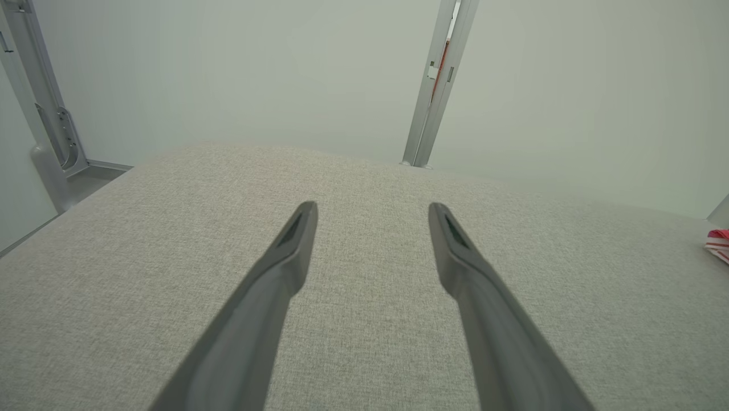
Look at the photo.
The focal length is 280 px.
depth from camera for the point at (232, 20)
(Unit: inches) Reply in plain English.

The camera sees the point at (232, 20) at a depth of 23.9 inches.

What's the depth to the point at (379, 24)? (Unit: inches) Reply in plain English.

From the viewpoint of this photo, the point at (379, 24) is 23.7 inches away.

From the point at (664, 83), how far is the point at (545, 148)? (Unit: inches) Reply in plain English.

Going straight from the point at (664, 83) to the point at (545, 148) covers 11.9 inches.

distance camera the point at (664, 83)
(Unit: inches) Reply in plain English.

Measured from the camera, the point at (664, 83) is 24.6 inches away.

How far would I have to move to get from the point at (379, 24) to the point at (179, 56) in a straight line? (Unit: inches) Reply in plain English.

The real-world distance between the point at (379, 24) and the point at (179, 56) is approximately 19.5 inches.

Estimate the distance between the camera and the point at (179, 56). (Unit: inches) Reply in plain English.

The point at (179, 56) appears at a camera distance of 25.8 inches.

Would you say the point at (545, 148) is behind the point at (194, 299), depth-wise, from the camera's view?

yes

